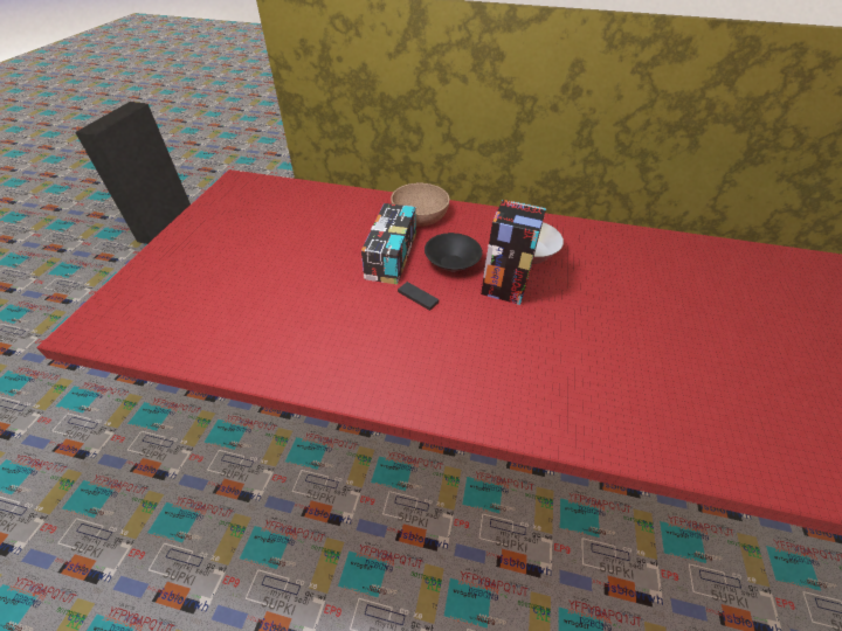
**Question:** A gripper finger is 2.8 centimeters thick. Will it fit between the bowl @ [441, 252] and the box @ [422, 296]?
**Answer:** yes

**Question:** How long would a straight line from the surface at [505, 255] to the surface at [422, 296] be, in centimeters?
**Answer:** 15.1 centimeters

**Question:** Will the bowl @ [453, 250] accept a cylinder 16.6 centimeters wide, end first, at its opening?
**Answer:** no

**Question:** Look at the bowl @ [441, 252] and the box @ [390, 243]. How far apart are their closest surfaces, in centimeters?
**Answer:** 3.1 centimeters

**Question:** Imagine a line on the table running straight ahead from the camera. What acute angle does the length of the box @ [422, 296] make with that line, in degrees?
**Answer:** 52 degrees

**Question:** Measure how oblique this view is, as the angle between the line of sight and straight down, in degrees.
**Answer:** 43 degrees

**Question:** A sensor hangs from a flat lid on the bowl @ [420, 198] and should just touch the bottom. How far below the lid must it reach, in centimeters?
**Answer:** 3.9 centimeters

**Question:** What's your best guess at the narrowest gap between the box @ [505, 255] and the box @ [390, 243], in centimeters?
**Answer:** 14.3 centimeters

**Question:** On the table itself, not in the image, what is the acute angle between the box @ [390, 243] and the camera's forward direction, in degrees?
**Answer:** 11 degrees

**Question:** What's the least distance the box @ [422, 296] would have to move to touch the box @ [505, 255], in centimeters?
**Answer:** 7.4 centimeters

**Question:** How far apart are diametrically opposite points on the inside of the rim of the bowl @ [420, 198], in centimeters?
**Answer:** 11.0 centimeters

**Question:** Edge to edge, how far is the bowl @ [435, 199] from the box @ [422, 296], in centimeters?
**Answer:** 14.9 centimeters

